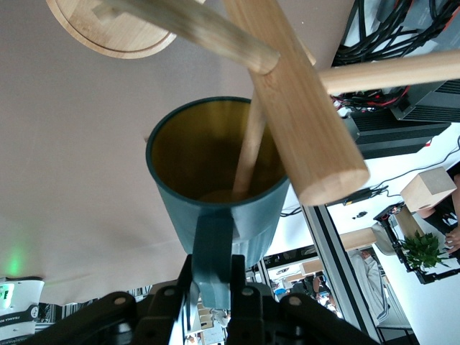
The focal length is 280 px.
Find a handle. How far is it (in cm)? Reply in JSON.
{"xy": [213, 255], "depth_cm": 12.4}
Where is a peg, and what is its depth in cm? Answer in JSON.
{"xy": [248, 154], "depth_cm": 14.1}
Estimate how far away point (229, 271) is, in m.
0.12
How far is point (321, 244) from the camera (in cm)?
54.7
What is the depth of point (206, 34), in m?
0.07
